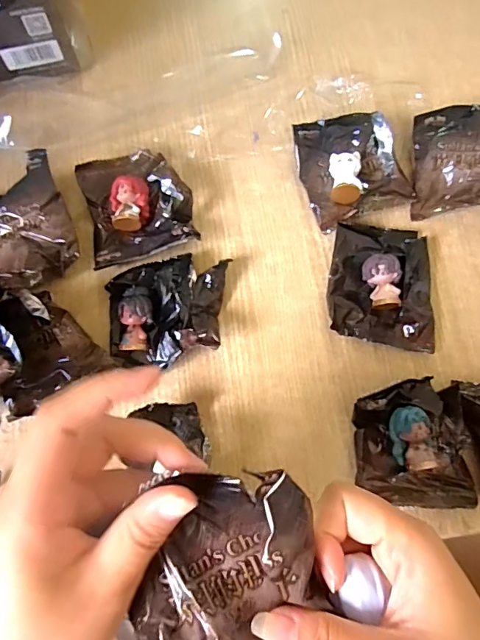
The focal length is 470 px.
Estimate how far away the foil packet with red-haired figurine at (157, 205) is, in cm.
35.4
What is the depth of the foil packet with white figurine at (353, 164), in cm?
36.2
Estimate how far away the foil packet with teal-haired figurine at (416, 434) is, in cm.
31.0
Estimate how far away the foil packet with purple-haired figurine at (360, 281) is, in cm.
34.0
